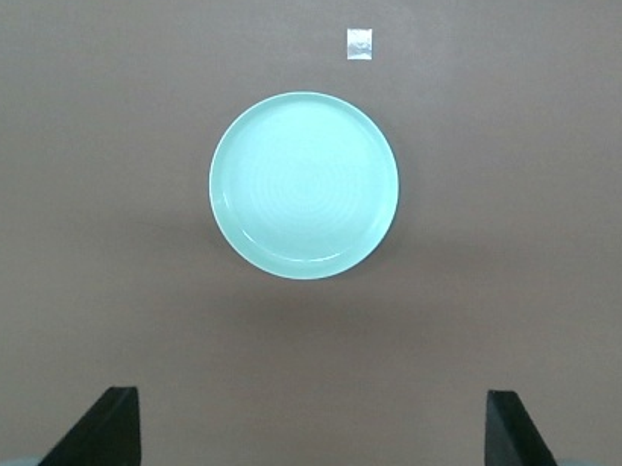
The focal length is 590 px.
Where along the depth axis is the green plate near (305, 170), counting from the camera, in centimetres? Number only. 58.6
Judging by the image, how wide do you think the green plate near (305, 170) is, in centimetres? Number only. 18.4
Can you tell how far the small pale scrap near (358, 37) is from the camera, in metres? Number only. 0.573
